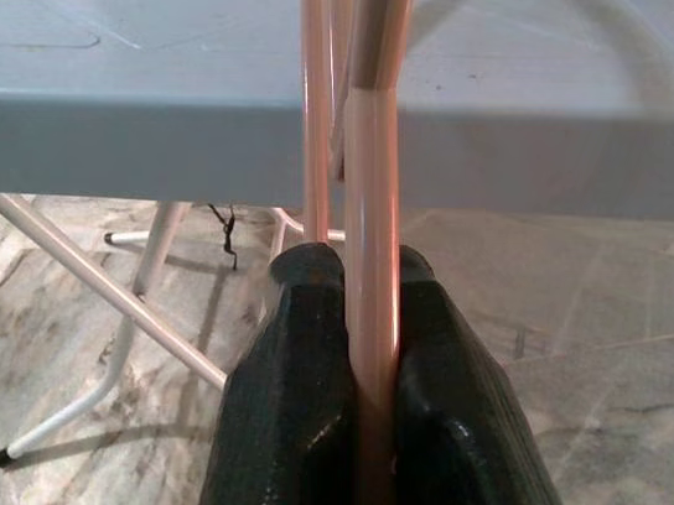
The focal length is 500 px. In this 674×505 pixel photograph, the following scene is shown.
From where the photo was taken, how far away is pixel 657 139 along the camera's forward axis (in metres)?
0.16

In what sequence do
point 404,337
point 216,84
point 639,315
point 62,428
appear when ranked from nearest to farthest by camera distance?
1. point 404,337
2. point 216,84
3. point 62,428
4. point 639,315

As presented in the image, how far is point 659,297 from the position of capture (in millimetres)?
1058

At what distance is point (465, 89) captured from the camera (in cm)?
16.4

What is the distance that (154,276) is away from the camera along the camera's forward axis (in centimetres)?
57.2

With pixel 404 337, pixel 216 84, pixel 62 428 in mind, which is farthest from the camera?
pixel 62 428

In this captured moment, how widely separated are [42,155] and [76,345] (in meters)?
0.90

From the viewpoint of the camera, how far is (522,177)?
0.17 meters

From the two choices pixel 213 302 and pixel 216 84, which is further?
pixel 213 302

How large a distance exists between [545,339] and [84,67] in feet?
3.18

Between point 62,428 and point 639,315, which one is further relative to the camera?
point 639,315

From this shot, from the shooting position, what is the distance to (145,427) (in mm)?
834

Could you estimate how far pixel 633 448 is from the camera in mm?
830

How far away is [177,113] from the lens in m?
0.16

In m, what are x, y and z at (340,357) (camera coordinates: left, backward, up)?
(0.000, -0.059, -0.012)

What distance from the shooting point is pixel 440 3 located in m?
0.21

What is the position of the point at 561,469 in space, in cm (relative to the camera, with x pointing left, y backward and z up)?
(-35.9, -80.3, -34.7)

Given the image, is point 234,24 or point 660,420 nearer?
point 234,24

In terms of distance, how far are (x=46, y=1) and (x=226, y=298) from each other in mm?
860

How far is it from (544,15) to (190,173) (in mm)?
161

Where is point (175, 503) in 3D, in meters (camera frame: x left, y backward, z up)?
(0.246, -0.754, -0.382)

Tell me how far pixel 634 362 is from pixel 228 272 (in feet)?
2.68

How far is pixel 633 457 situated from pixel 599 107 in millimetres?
861
